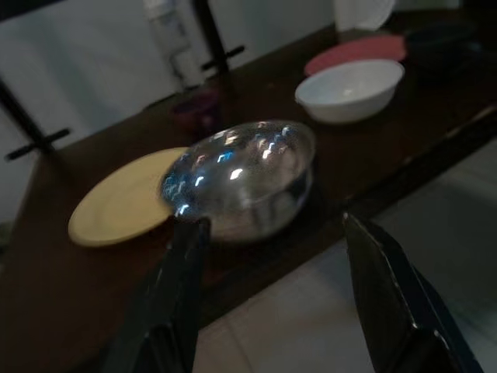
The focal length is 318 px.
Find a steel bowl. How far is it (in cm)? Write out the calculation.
Location: (245, 175)
Endpoints: (160, 182), (312, 182)
Size in pixels = 312 - 160 = 152 px
Physical size ≈ 18.6 cm
Depth = focal length * physical size / size in pixels = 318 * 18.6 / 152 = 38.9 cm
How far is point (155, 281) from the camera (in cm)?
7.1
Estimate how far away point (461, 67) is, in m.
0.488
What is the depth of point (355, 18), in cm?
89.7
